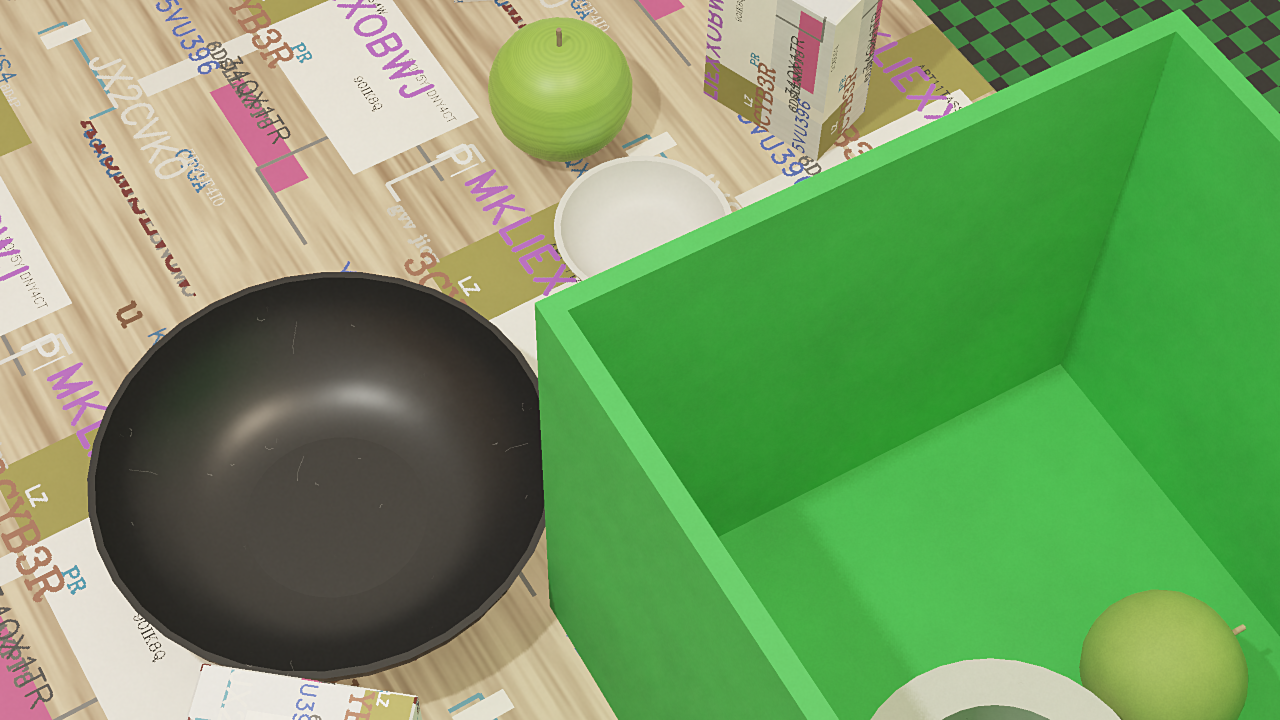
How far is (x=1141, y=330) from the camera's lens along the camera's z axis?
0.826m

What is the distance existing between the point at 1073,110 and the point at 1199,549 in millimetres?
225

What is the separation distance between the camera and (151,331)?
2.973 feet

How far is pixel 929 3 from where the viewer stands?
2.073 meters

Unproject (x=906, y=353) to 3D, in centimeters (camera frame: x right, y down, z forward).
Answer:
(10.6, -0.3, 80.8)

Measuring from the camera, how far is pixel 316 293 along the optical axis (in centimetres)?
86.9

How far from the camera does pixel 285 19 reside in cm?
100.8

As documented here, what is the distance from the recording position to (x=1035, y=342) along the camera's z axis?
86.7cm

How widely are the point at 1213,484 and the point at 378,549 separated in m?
0.343

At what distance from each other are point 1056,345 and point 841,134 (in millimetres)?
159

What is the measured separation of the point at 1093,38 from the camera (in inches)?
80.72

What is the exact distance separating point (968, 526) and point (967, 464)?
30 millimetres

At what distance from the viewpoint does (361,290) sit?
34.22 inches

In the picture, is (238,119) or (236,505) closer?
(236,505)

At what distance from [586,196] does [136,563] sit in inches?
10.42

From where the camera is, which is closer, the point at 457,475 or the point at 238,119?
the point at 457,475

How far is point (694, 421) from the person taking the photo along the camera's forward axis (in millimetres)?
757

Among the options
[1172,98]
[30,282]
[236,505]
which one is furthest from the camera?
[30,282]

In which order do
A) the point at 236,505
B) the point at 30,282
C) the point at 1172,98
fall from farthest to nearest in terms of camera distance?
the point at 30,282, the point at 236,505, the point at 1172,98

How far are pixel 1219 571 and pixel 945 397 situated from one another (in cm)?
13.4

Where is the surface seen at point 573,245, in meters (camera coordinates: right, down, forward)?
(-0.030, -0.052, 0.922)

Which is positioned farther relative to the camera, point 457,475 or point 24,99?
point 24,99

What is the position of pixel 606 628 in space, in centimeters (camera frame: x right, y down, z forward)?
(-1.2, 10.0, 75.8)
